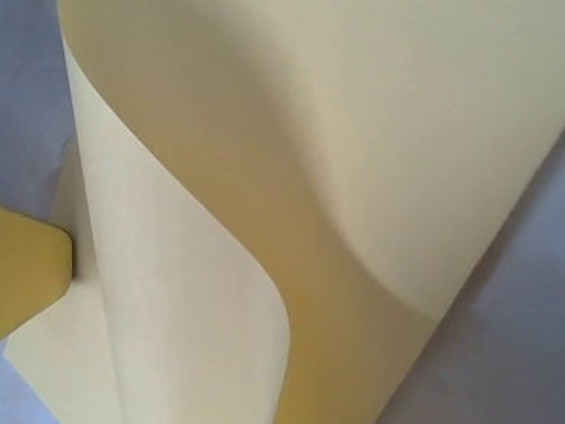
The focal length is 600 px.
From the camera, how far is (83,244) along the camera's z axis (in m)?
0.14

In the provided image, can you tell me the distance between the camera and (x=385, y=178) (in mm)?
98

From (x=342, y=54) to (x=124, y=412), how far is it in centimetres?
9.0

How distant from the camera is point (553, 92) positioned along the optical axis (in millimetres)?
85

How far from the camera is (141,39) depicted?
0.393 ft

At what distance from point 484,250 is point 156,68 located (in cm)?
7.0

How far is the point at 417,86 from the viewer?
0.10m

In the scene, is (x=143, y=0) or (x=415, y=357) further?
(x=143, y=0)

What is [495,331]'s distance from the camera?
0.09 metres

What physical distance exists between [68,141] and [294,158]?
2.66 inches

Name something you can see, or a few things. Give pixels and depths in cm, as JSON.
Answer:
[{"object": "sheet", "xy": [391, 66], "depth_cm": 9.7}]

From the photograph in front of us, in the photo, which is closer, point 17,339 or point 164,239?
point 164,239

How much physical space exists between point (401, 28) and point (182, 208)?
5.0 cm

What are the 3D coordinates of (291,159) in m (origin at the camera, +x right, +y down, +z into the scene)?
(0.002, -0.009, 0.106)

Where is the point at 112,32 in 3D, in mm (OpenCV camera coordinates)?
(-34, -36, 122)

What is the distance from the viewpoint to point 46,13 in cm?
14.8

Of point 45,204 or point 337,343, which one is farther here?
point 45,204

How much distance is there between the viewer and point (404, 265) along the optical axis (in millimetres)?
97
